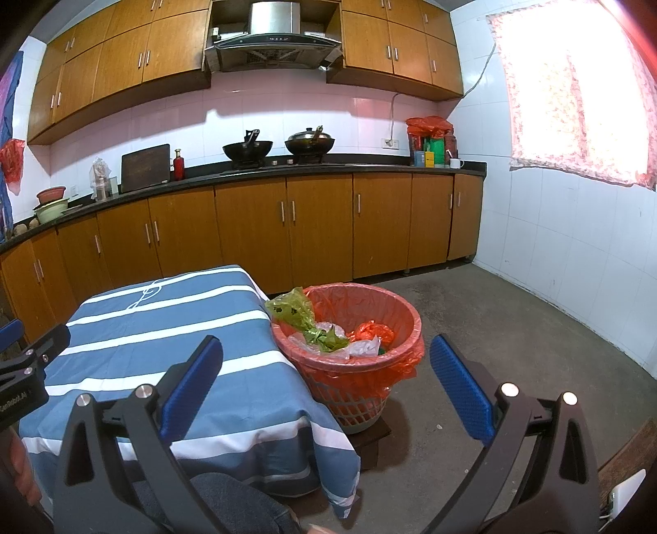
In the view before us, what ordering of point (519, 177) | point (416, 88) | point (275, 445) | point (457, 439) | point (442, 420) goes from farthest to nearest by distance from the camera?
1. point (416, 88)
2. point (519, 177)
3. point (442, 420)
4. point (457, 439)
5. point (275, 445)

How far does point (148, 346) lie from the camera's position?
0.360 m

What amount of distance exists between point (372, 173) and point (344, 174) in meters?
0.175

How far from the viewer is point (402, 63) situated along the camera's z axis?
1.330 metres

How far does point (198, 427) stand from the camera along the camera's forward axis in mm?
230

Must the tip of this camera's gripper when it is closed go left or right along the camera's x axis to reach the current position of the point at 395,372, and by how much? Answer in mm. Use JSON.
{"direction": "right", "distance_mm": 104}

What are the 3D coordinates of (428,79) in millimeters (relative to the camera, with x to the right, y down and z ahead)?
(785, -1458, 1425)

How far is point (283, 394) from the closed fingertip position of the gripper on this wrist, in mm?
217

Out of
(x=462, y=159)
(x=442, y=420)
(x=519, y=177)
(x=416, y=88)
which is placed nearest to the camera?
(x=442, y=420)

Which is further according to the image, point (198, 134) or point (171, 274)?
point (198, 134)

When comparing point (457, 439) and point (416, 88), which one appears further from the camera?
point (416, 88)

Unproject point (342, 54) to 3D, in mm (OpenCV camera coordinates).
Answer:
(99, -1412, 1228)

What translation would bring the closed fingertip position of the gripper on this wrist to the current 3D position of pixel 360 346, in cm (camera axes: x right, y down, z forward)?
(6.0, 10.5, 31.1)

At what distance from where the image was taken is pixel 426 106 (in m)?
1.868

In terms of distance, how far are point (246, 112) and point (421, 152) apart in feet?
4.588

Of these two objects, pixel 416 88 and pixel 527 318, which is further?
pixel 416 88

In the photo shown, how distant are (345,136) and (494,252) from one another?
58.69 inches

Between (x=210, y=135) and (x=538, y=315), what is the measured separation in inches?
98.04

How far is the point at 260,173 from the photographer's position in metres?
1.186

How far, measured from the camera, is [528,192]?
127.3 cm

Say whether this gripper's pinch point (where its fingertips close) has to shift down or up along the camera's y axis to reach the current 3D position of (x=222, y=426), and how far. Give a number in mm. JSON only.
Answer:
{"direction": "down", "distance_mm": 155}

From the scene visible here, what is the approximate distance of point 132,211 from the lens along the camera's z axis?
1.024m

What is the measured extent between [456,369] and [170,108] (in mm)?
2081

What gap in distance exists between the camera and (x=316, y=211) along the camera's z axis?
1.360 metres

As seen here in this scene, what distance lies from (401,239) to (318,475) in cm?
147.0

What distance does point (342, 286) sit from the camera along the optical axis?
0.585 metres

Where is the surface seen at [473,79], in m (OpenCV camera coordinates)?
(1.211, -1.565, 1.380)
